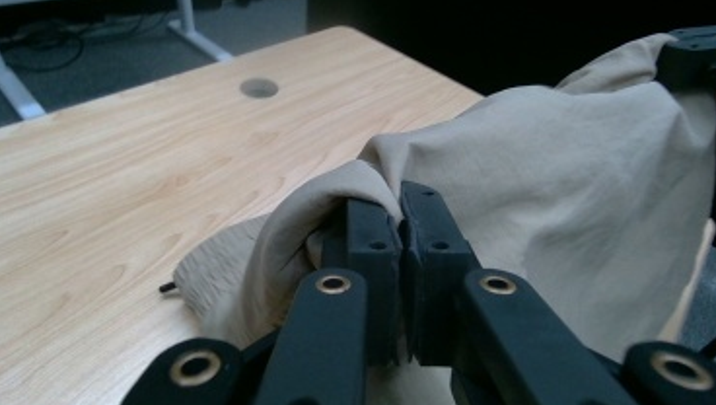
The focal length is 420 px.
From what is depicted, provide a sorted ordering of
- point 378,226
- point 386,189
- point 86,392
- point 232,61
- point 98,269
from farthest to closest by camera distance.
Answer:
1. point 232,61
2. point 98,269
3. point 86,392
4. point 386,189
5. point 378,226

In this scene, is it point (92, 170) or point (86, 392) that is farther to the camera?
point (92, 170)

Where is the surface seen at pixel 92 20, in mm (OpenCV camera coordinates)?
(-1260, -863, 1941)

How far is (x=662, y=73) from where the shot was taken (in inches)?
8.41

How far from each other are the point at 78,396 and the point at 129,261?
0.106 metres

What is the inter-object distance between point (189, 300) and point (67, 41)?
200.6cm

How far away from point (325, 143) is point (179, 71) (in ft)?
4.958

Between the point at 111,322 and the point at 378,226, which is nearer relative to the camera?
the point at 378,226

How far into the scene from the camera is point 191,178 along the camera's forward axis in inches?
16.39

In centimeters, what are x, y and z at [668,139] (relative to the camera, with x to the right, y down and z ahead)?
(13.5, -2.8, 18.5)

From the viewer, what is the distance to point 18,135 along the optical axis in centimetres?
42.1

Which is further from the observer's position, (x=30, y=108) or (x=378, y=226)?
(x=30, y=108)

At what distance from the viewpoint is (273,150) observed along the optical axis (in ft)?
1.522

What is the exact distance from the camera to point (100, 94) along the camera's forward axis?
5.081 feet

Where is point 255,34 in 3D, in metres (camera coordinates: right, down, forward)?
(-0.519, -0.855, 2.110)

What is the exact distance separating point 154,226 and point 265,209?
98 mm

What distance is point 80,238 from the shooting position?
1.140 ft

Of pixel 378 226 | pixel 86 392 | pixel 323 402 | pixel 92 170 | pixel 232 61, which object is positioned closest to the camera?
pixel 323 402

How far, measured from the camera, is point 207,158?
1.442 feet

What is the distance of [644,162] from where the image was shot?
0.179m

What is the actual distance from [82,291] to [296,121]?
288mm

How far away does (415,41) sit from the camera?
986 millimetres

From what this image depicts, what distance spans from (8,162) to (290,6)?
7.618 feet
